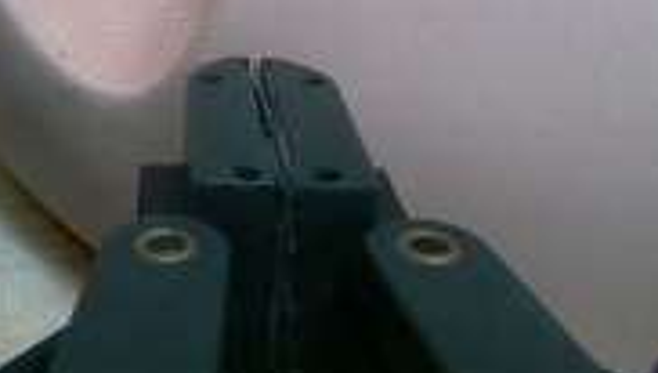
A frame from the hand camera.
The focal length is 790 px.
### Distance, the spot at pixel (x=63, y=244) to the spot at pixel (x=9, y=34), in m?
0.043

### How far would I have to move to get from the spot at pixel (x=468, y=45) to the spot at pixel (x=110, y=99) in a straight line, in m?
0.058

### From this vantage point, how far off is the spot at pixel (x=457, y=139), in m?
0.117

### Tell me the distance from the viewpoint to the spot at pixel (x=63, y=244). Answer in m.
0.137

